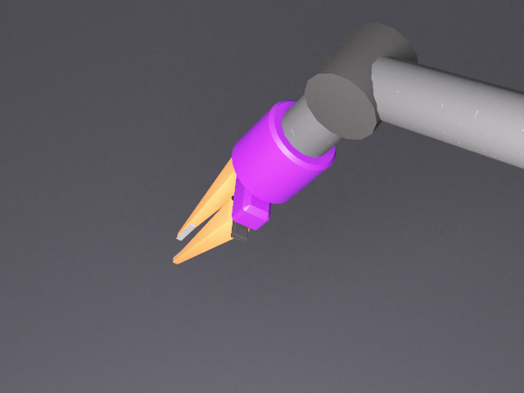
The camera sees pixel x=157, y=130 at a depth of 1.29 metres.
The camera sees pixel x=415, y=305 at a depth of 1.07 metres.
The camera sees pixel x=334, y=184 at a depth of 1.20 metres.
